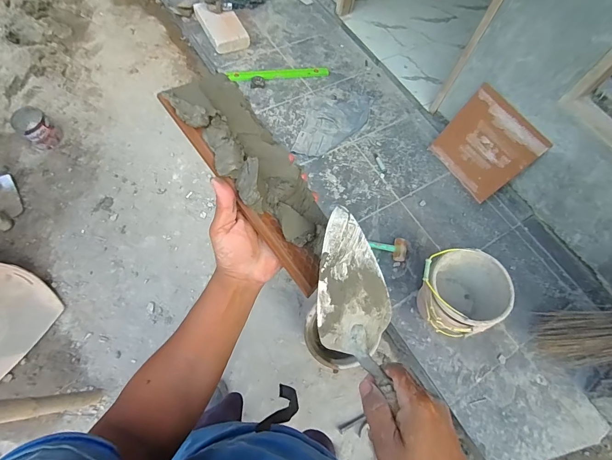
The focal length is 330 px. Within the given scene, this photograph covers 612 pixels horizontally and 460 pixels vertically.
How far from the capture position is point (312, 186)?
5.397ft

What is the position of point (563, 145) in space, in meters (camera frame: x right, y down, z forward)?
(1.081, -0.354, 1.395)

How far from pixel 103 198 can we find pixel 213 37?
3.678 ft

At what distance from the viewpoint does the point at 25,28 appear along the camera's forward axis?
6.533 feet

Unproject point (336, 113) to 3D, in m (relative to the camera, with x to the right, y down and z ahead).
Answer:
(0.170, -0.646, 1.850)

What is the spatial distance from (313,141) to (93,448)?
1610 millimetres

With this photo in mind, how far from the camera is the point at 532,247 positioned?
164.1cm

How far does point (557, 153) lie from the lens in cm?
142.9

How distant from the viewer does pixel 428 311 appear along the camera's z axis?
3.883ft

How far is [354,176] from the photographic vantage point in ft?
5.51

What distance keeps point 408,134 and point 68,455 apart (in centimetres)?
188.5

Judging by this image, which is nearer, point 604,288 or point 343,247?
point 343,247

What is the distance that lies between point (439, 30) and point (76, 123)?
230.2 cm

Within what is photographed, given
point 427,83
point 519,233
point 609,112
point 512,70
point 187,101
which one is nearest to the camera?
point 187,101

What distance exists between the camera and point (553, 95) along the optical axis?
52.81 inches

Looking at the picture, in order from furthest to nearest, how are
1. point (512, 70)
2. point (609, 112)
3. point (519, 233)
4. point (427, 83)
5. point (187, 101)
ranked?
1. point (427, 83)
2. point (519, 233)
3. point (512, 70)
4. point (609, 112)
5. point (187, 101)

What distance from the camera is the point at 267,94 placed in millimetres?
1866

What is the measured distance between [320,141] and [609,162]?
3.960ft

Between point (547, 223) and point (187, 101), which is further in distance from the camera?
point (547, 223)

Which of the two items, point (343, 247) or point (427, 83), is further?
point (427, 83)

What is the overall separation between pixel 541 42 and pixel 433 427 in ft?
5.29

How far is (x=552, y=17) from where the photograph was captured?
1.26 meters

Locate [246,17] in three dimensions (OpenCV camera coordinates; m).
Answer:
(-0.383, -1.354, 2.121)
